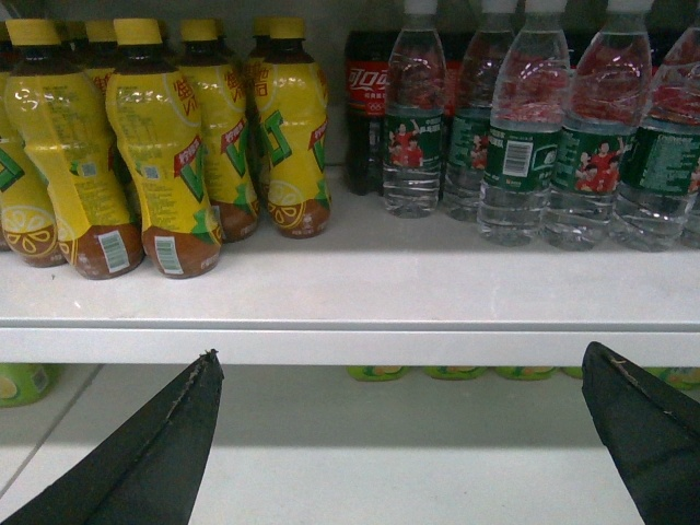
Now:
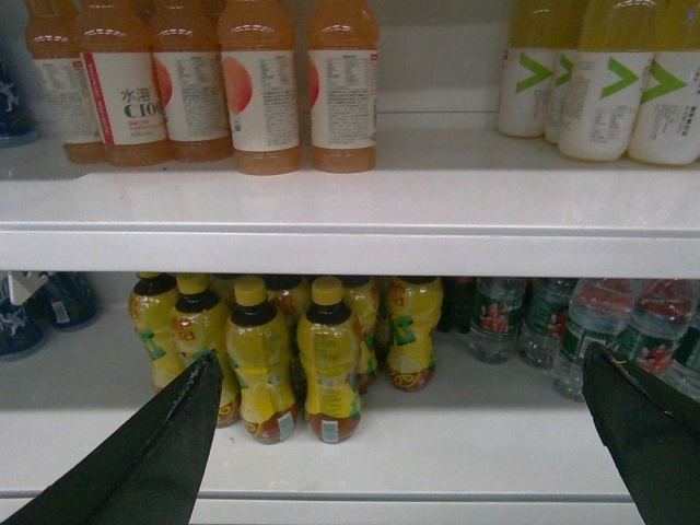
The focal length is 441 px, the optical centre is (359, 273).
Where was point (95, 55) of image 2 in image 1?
out of view
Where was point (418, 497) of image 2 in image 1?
[270, 327]
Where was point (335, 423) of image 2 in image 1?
[171, 240]
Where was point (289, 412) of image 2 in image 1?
[116, 232]
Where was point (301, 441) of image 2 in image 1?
[140, 277]
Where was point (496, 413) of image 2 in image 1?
[400, 256]
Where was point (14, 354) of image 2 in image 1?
out of view
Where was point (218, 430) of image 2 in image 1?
[40, 268]
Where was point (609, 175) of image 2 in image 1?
out of view
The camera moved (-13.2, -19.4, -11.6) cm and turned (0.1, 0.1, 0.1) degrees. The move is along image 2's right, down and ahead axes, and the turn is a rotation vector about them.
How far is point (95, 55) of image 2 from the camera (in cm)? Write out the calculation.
Same point in image 1: out of view, so can't triangulate
Depth ≈ 39.4 cm
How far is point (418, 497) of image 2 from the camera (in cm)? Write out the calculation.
Same point in image 1: (270, 327)
Lens distortion: small
Corrected for the turn = (270, 327) rotated by (-0.1, -0.1, -0.1) degrees = (269, 328)
Disparity in y = 328 − 497 = -169 px
Pixels from centre = 328 − 273 = 55 px
Depth = (focal length × move down − pixels from centre × move ahead) ÷ disparity = (441 × (-19.4) − 55 × (-11.6)) ÷ (-169) = (-8555.4 − (-638)) ÷ (-169) = -7917.4 ÷ (-169) = 46.8 cm
